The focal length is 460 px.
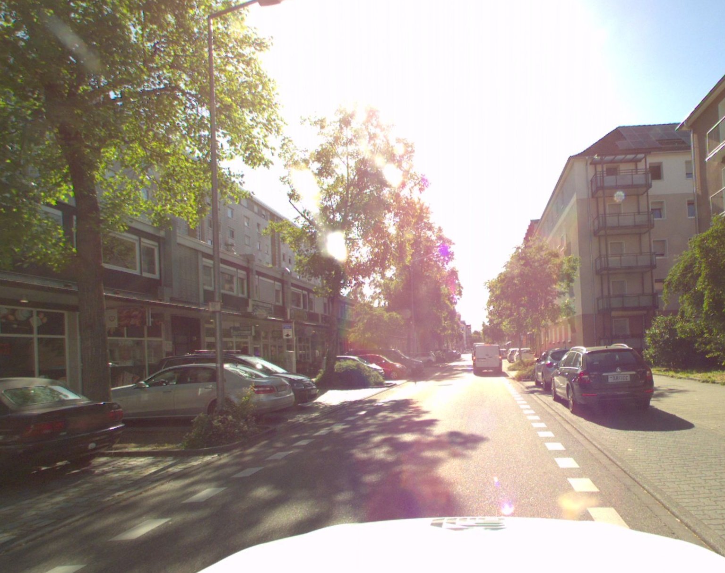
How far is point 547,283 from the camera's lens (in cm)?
2057

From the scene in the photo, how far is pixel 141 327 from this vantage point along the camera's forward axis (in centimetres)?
1848

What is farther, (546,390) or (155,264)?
(155,264)

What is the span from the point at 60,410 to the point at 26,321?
1081 centimetres

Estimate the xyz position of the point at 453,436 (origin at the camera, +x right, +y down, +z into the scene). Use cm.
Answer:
(160, 259, 772)

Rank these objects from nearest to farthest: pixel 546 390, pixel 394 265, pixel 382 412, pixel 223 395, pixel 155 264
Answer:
pixel 223 395
pixel 382 412
pixel 546 390
pixel 155 264
pixel 394 265

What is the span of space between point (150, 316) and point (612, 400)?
16303mm

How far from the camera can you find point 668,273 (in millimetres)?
15565

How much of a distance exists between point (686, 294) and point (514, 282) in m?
7.90

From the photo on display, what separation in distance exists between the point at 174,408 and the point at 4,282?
18.4ft

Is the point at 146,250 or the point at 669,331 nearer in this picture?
the point at 669,331

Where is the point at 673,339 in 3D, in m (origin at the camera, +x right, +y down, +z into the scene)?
(13.74, 2.19, 17.81)

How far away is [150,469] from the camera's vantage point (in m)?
7.58

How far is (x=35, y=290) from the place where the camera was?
14330mm

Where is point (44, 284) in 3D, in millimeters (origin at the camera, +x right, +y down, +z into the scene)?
(-9750, 105, 17252)

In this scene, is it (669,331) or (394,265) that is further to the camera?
(394,265)

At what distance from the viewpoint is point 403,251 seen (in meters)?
24.3

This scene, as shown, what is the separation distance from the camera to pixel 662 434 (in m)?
6.31

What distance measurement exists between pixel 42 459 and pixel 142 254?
1732 centimetres

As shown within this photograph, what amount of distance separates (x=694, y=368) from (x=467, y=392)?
32.3 ft

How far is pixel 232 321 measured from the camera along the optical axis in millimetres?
26276

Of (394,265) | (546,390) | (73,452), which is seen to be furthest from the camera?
(394,265)

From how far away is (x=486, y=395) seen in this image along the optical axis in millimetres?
14557
